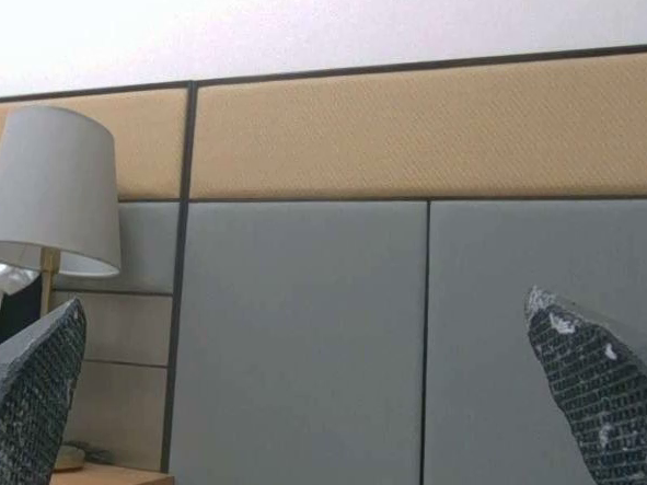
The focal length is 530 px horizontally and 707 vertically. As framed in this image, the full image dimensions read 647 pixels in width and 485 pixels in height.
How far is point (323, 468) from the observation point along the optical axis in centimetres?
101.1

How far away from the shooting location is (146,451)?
108.7 centimetres

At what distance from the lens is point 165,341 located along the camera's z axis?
1.123m

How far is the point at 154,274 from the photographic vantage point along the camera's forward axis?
115.8 cm

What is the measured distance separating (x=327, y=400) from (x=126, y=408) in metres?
0.448

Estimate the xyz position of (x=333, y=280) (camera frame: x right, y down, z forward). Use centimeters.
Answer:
(1.7, 5.9, 107.5)

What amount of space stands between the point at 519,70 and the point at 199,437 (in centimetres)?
83.7

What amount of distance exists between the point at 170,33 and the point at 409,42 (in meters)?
0.574

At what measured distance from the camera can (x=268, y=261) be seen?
3.634ft

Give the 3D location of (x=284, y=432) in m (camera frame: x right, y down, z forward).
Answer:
(-0.079, 0.284, 1.037)

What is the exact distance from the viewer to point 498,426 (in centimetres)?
97.3

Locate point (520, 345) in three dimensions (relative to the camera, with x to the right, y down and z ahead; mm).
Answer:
(349, 140, 991)

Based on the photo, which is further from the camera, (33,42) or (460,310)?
(33,42)

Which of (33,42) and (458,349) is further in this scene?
(33,42)

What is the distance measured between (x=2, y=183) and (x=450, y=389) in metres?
0.927

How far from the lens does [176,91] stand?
4.055 feet

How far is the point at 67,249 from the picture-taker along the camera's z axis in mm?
1005

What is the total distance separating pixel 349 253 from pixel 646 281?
0.513m

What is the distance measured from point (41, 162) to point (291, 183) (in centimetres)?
51.3

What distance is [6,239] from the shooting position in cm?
98.7
